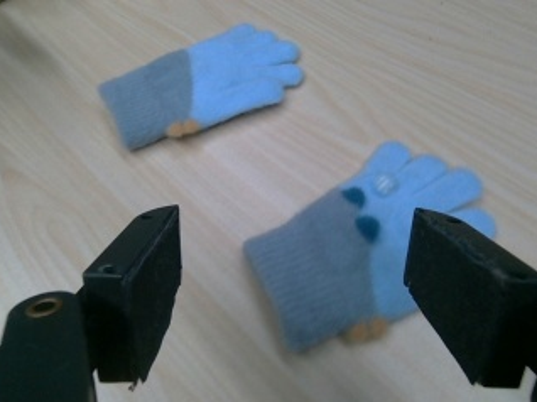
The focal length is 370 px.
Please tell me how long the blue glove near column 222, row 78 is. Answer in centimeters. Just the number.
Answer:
13.7
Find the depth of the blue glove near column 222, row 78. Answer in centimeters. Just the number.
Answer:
24.3
